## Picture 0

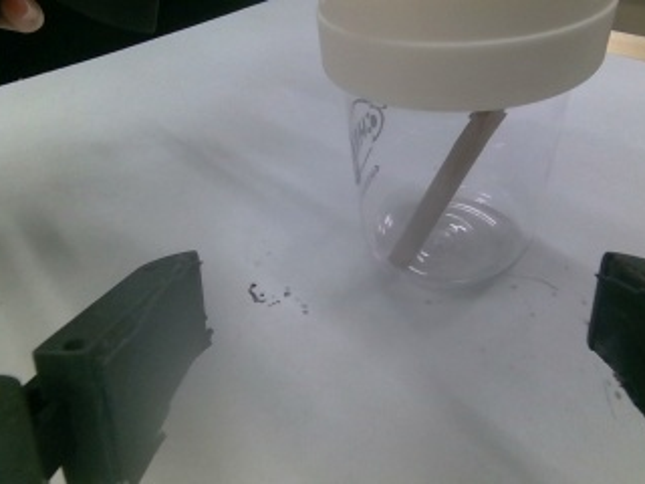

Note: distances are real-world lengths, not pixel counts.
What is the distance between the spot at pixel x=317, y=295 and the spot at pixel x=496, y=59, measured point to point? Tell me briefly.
It comes to 116 mm.
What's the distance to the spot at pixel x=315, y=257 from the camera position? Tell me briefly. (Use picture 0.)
Roughly 201 mm from the viewpoint.
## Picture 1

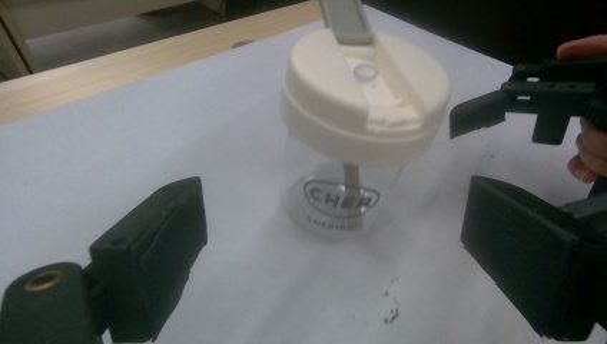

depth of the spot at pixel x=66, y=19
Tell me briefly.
About 1183 mm.
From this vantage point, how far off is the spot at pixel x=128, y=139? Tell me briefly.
It's about 253 mm away.
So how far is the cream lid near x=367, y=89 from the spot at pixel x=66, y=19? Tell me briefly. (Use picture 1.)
Somewhere around 1512 mm.
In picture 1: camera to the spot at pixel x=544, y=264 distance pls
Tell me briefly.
About 67 mm from the camera.
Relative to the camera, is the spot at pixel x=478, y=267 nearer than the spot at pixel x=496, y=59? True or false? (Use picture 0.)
false
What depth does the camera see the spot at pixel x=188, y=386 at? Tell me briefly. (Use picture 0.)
That's 162 mm.
